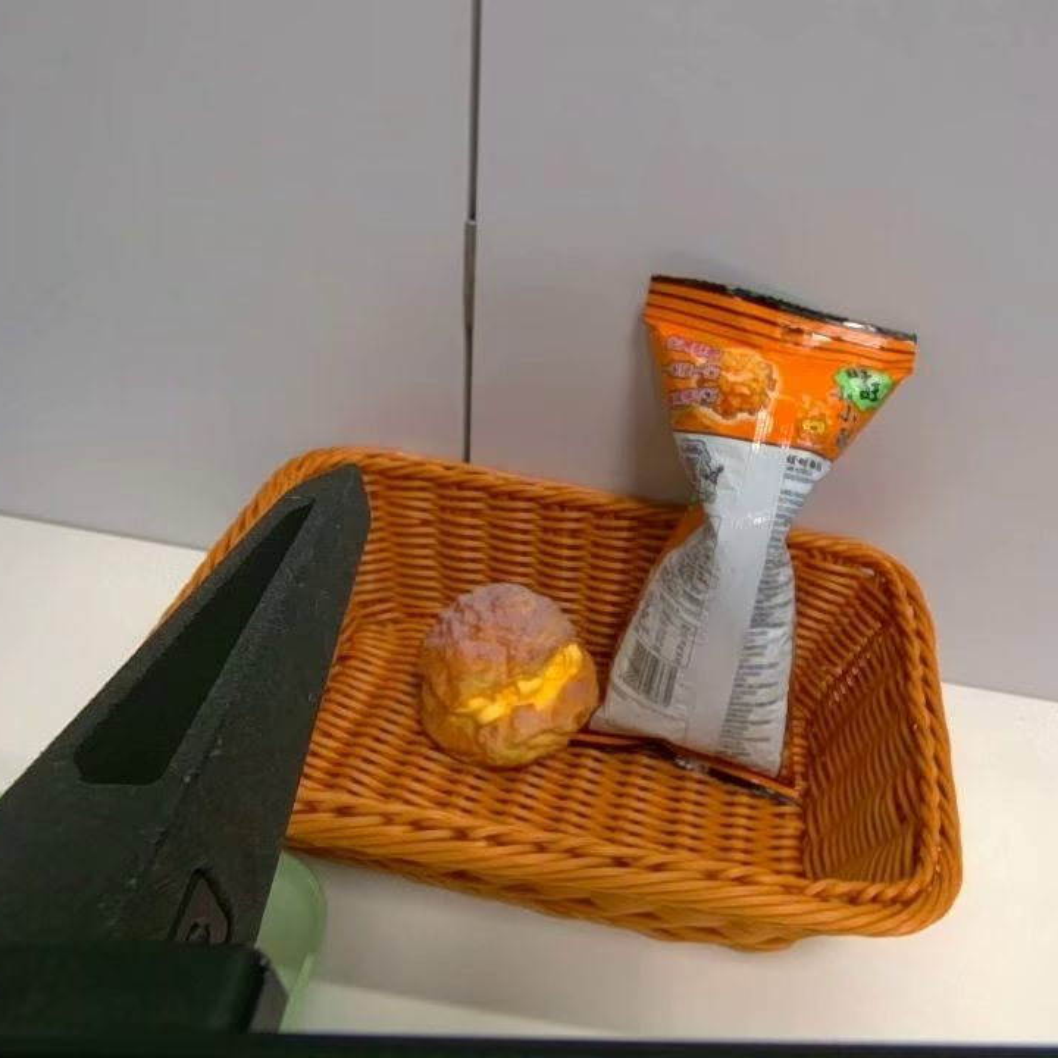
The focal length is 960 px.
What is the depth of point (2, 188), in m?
0.390
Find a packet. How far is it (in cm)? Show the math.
Position in the image: (785, 372)
Edges: (668, 741), (787, 303)
Span in pixels = √((787 - 668)² + (741 - 303)²) = 454 px
True span ≈ 18.6 cm
Depth = focal length · true span / span in pixels = 960 · 18.6 / 454 = 39.3 cm
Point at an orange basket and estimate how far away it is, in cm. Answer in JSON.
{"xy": [863, 835], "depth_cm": 36.6}
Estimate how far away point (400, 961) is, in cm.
35.6
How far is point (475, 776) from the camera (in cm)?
40.9
